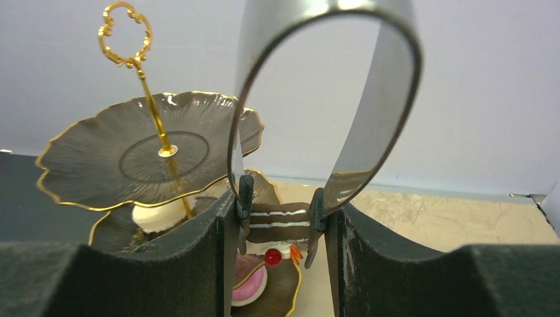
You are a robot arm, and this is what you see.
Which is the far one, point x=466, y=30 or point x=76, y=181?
point x=466, y=30
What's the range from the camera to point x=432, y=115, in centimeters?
46.4
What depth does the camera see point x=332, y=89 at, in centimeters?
46.2
